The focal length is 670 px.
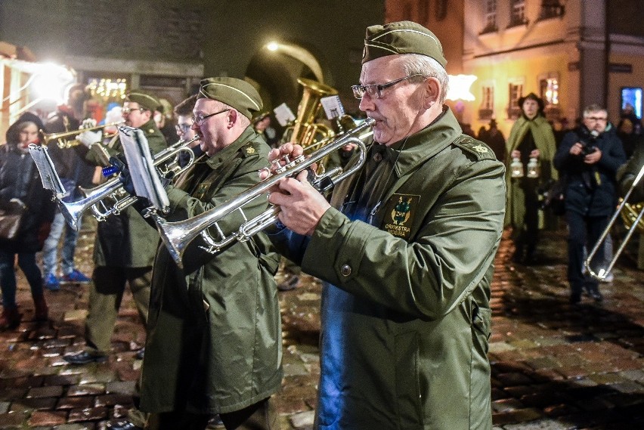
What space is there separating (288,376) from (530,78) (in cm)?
2621

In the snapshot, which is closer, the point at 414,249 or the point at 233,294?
the point at 414,249

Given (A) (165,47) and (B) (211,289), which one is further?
(A) (165,47)

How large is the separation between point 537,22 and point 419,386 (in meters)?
28.8

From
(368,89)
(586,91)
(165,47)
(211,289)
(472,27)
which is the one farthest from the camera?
(472,27)

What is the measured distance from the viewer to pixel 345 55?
16500 millimetres

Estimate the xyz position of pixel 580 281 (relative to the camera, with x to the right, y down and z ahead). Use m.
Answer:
(2.88, 0.74, 7.50)

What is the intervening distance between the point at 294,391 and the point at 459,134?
311 centimetres

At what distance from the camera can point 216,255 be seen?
3.51m

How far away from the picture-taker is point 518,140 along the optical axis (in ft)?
32.1

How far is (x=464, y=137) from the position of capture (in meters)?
2.28

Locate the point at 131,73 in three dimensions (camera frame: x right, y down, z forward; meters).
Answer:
(-4.39, -3.25, 15.50)

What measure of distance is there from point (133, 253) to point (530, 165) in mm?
6360

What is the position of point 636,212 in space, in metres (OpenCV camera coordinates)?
(2.82, -0.02, 6.02)

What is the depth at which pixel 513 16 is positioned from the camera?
98.5 feet

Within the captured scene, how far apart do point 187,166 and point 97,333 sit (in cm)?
214

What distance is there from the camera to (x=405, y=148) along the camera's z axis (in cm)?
225

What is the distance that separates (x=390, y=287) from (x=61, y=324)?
5.49 m

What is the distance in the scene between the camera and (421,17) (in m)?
39.0

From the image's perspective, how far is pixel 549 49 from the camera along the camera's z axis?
27359 mm

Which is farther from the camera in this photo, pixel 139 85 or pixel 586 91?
pixel 586 91

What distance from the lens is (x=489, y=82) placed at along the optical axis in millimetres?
31500

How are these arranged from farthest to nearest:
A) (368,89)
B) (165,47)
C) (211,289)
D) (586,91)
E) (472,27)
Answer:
(472,27), (586,91), (165,47), (211,289), (368,89)
